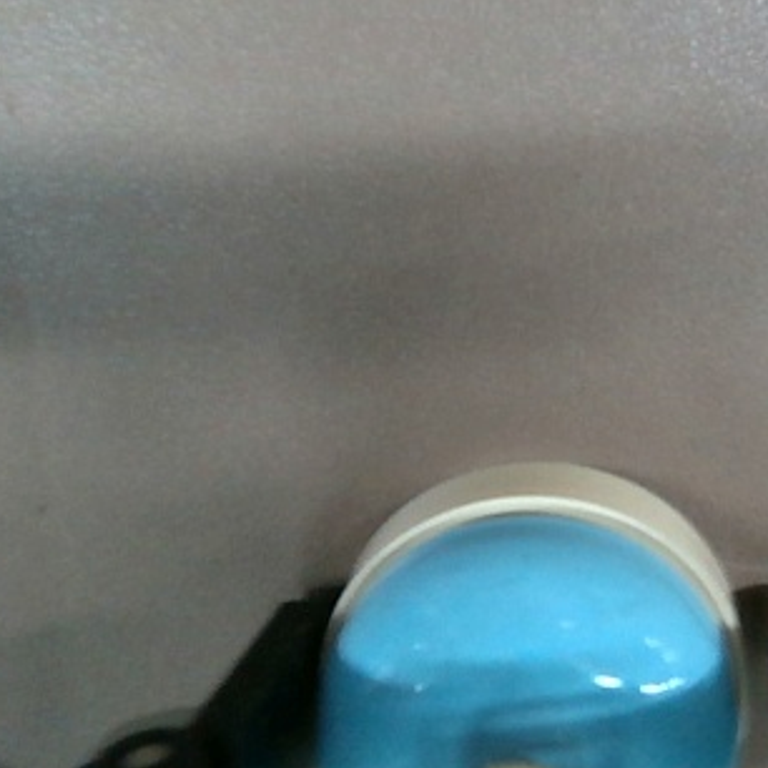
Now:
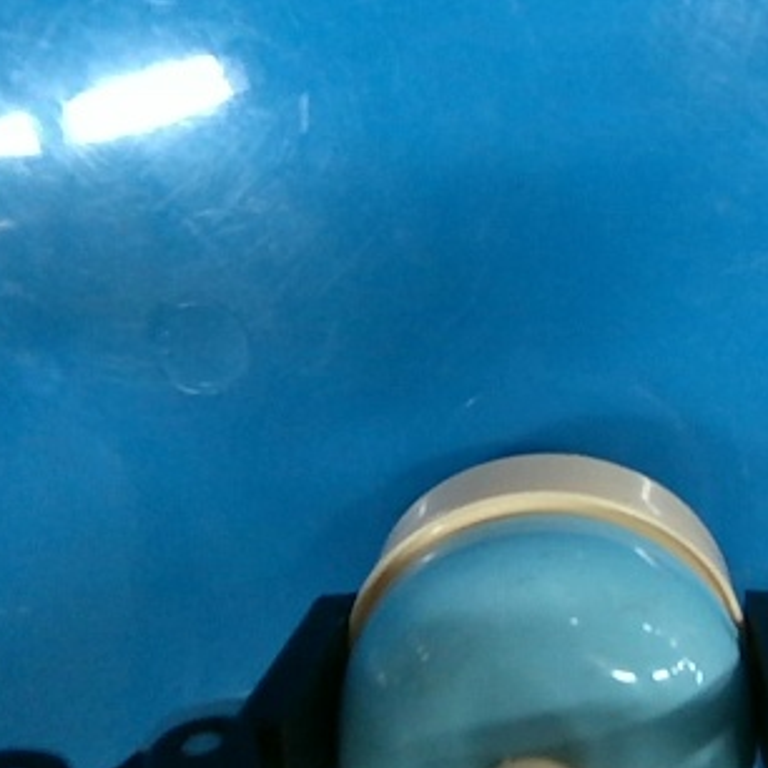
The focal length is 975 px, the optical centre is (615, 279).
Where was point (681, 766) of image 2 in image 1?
moved
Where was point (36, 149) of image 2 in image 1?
out of view
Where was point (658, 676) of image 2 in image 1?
moved
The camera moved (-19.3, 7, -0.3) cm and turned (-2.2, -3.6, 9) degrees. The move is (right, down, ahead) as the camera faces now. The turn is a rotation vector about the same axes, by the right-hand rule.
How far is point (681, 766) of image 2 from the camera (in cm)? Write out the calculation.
In image 1: it moved, so can't triangulate
Depth ~ 12.2 cm
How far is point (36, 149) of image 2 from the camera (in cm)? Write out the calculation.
In image 1: out of view, so can't triangulate
Depth ~ 15.8 cm
